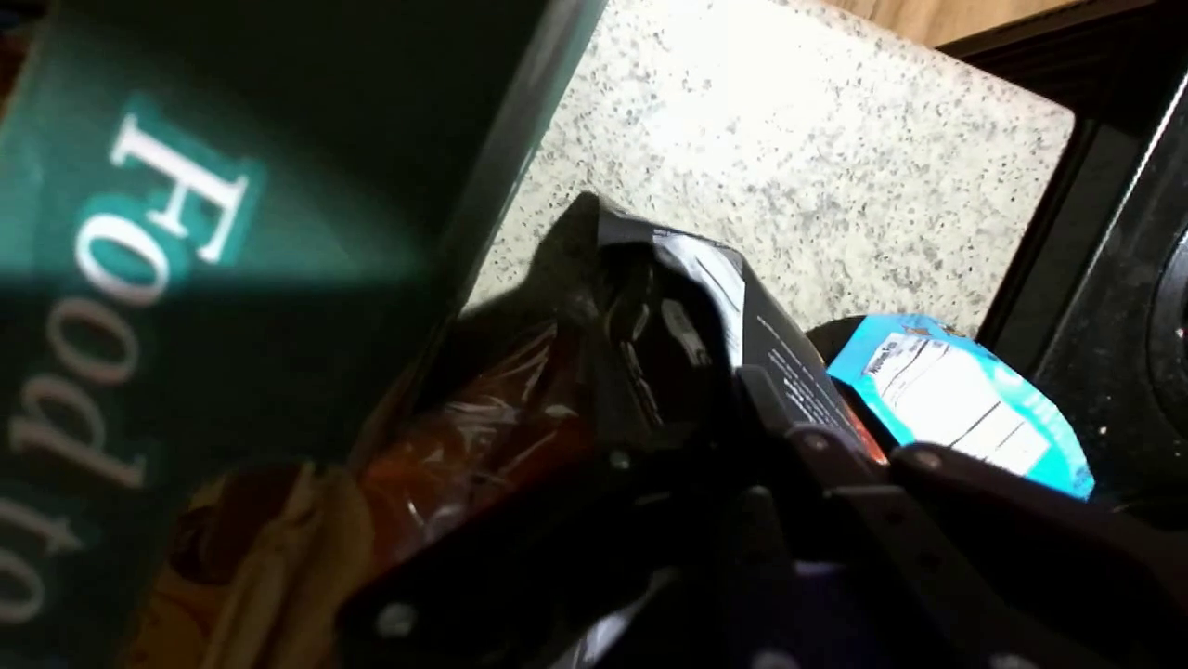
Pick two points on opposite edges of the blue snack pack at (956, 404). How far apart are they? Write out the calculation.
Real size ≈ 15.1 cm
Edge pixels: (847, 343), (1094, 482)
Size in the image = sqrt((1094 - 847)^2 + (482 - 343)^2) = 283 px
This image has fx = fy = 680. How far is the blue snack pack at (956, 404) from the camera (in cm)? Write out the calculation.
Depth = focal length * real size / size in the image = 680 * 15.1 / 283 = 36.3 cm
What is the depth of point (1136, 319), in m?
0.385
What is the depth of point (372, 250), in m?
0.099
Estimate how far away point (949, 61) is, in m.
0.392
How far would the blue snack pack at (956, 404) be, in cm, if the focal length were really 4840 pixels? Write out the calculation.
Depth = focal length * real size / size in the image = 4840 * 15.1 / 283 = 258.2 cm
